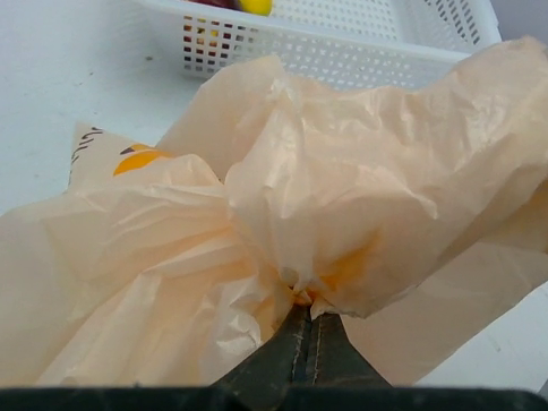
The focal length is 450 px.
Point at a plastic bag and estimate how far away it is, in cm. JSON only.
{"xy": [292, 189], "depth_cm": 10.9}
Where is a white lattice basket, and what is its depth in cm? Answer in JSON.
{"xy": [350, 39], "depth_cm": 36.9}
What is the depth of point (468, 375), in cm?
39.3
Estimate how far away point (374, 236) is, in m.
0.115
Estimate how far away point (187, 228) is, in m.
0.144
